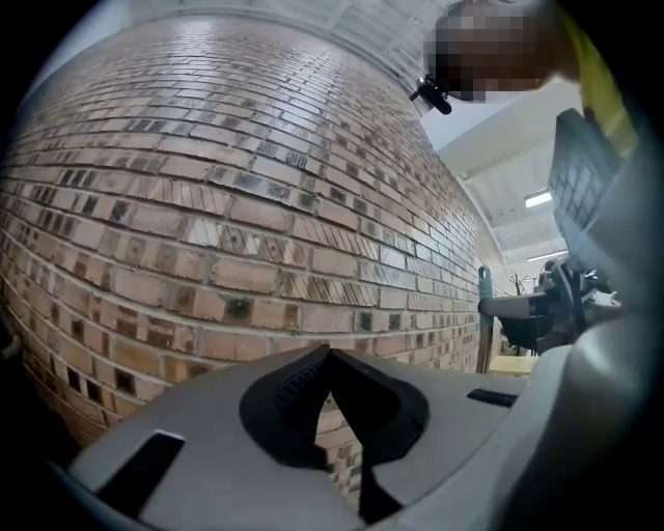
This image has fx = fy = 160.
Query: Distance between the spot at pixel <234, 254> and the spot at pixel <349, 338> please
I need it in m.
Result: ~0.287 m
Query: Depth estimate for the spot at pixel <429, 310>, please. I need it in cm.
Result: Its depth is about 49.2 cm.
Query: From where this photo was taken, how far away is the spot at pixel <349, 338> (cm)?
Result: Around 32.7 cm.
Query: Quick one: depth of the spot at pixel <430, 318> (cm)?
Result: Looks like 48.9 cm.
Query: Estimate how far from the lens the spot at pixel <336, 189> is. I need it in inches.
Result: About 15.3 in.
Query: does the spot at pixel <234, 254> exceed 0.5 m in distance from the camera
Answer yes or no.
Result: No
